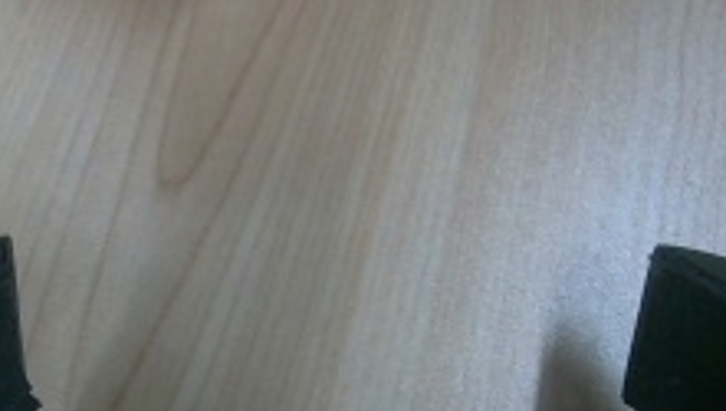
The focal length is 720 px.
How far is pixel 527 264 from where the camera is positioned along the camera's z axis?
118 millimetres

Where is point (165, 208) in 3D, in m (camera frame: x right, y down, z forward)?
(-0.034, 0.001, 0.118)

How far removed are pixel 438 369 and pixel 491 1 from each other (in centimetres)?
7.1

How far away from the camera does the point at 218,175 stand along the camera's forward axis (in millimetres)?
121

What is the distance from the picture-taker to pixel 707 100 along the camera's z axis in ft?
0.438

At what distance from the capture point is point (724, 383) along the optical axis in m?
0.081

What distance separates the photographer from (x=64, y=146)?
0.123 metres

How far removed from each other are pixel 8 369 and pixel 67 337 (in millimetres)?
23

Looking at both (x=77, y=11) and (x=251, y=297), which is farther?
(x=77, y=11)

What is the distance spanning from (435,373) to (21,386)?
6.2 centimetres

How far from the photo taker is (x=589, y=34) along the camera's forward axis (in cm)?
13.8

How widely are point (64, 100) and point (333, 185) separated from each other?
0.173 feet

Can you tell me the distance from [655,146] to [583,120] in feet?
0.041

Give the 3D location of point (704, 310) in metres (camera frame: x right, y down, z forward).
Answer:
(0.037, 0.012, 0.084)

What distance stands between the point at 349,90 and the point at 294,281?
0.038 m

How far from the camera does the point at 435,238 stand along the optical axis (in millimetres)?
119

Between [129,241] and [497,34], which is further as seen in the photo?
[497,34]

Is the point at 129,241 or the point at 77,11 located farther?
the point at 77,11

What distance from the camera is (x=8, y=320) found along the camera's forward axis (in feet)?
0.276

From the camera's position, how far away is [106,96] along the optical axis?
0.418ft

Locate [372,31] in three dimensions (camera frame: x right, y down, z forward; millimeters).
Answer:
(1, -32, 137)
